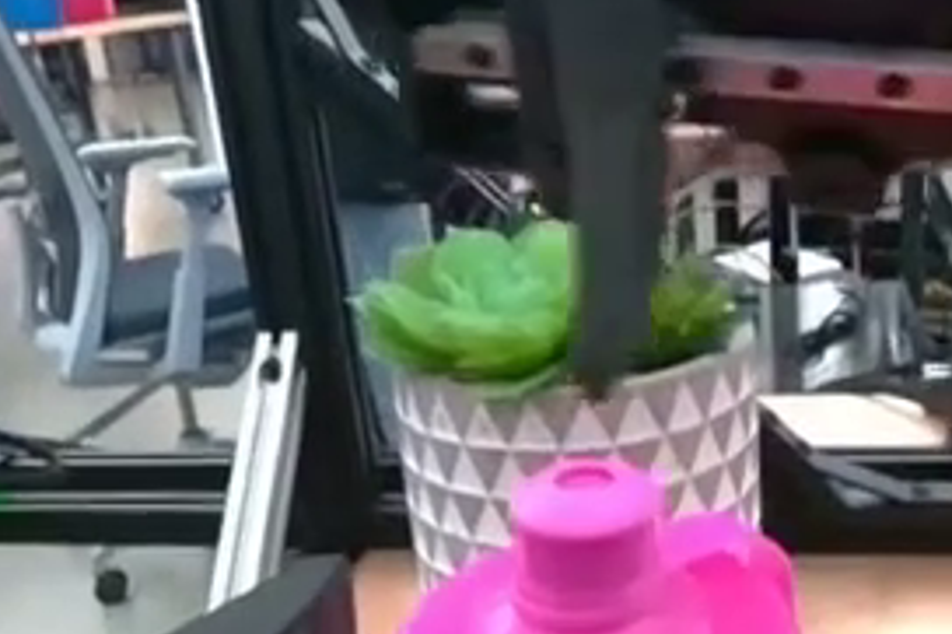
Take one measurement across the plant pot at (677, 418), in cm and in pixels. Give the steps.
Actual span ≈ 12.3 cm
Opposite edges: (403, 482), (757, 439)
Span in the image = √((757 - 403)² + (482 - 439)²) = 357 px
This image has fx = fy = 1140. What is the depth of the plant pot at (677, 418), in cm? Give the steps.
Depth = focal length · actual span / span in the image = 1140 · 12.3 / 357 = 39.3 cm
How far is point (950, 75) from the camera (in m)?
0.212
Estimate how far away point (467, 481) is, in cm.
37.2
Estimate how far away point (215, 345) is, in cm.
212.4
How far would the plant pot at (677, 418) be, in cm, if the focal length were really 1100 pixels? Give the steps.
Depth = focal length · actual span / span in the image = 1100 · 12.3 / 357 = 37.9 cm
